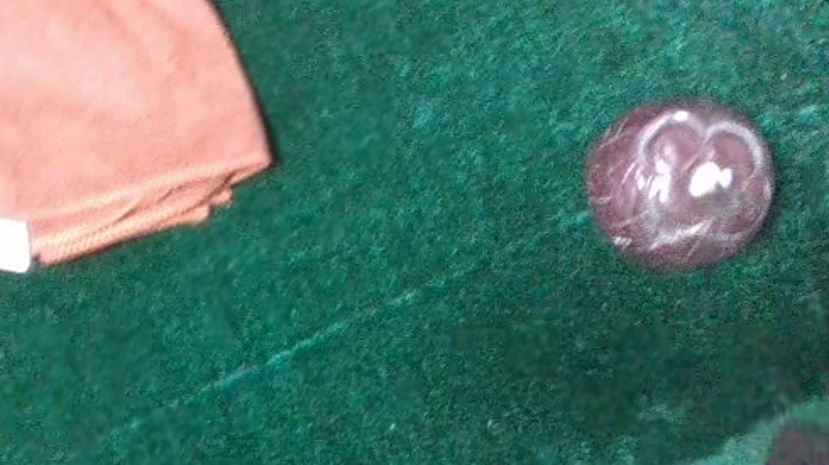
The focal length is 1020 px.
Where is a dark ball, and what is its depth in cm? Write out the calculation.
Pixel: (677, 181)
Endpoints: (672, 104), (687, 267)
Span in pixels = √((687 − 672)² + (267 − 104)²) = 164 px
Actual span ≈ 5.8 cm
Distance = focal length × actual span ÷ span in pixels = 1020 × 5.8 ÷ 164 = 36.1 cm
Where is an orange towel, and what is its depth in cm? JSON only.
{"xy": [53, 60], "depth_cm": 36.9}
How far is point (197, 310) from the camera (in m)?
0.387
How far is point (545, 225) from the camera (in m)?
0.394
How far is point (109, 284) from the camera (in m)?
0.387
